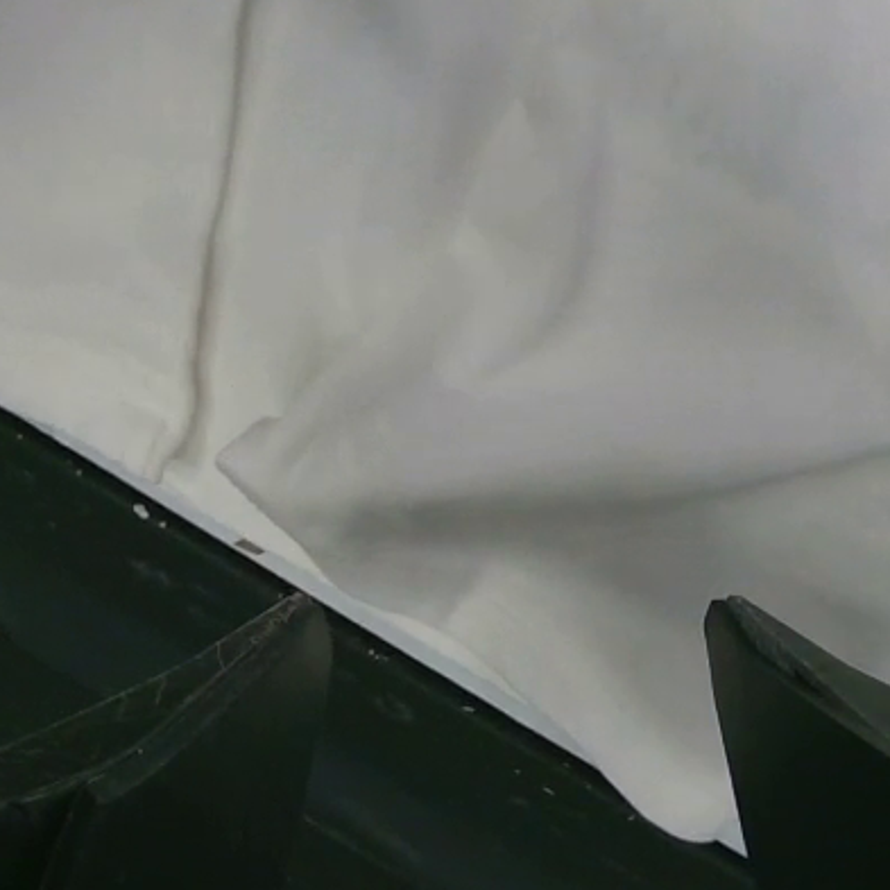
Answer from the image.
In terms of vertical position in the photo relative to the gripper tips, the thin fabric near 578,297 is further up.
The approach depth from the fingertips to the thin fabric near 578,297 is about 0.050 m.
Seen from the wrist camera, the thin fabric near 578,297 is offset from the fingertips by 0.011 m right.
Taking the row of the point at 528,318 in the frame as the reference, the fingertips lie below it.
